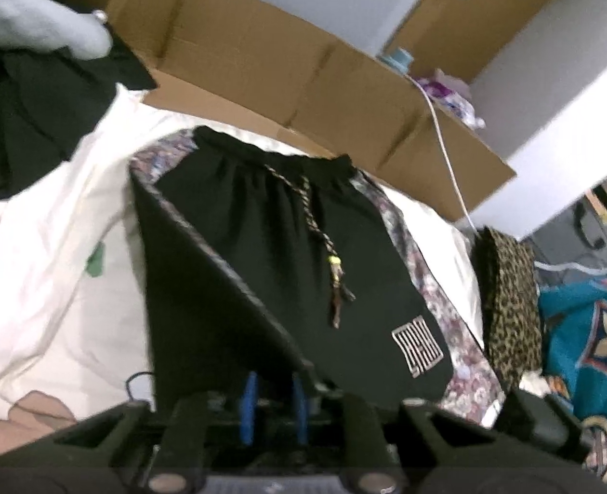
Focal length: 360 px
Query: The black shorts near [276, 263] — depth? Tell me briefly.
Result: About 0.446 m from the camera.
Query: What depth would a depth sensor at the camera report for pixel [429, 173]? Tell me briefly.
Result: Its depth is about 0.664 m.
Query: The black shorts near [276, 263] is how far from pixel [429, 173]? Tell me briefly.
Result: Estimated: 0.395 m.
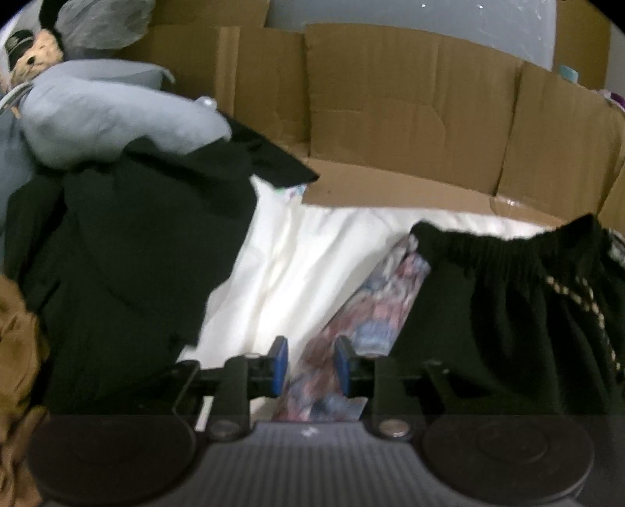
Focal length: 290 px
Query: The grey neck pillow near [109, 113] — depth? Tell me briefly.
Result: About 0.161 m from the camera.
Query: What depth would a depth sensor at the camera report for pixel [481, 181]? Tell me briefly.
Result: Its depth is about 0.354 m.
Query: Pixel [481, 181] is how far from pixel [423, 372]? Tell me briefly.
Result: Estimated: 0.382 m.
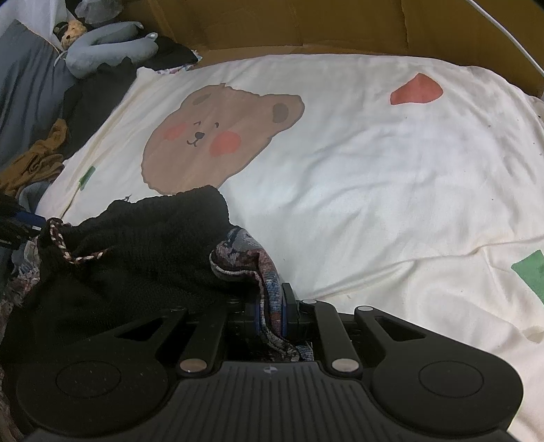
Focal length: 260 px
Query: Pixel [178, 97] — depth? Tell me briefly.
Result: About 0.382 m from the camera.
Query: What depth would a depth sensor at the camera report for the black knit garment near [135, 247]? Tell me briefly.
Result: Its depth is about 0.146 m.
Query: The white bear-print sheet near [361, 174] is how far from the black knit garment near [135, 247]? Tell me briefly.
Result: Estimated: 0.177 m.
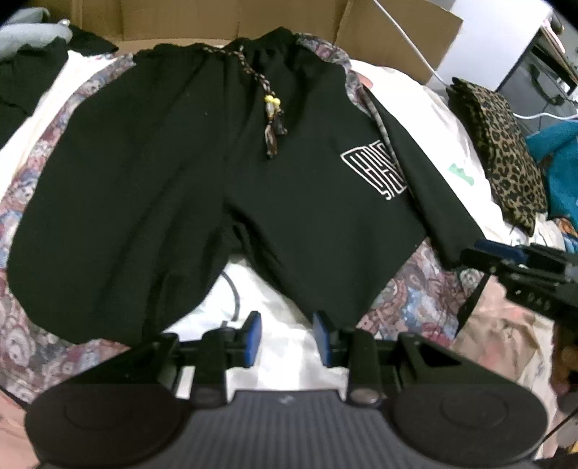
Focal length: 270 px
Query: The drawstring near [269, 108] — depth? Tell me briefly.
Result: About 0.276 m from the camera.
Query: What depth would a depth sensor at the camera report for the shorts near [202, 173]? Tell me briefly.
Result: Its depth is about 0.223 m.
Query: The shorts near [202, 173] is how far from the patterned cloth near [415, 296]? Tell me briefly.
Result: Estimated: 0.222 m.
